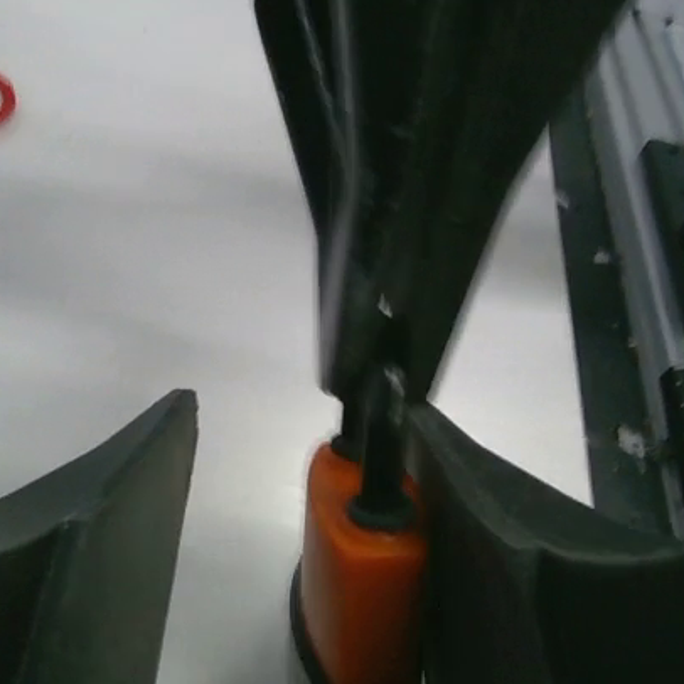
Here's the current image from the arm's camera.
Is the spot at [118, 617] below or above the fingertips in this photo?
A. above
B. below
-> B
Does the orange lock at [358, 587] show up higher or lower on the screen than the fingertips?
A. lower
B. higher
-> A
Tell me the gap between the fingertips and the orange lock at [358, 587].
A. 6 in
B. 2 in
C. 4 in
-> B
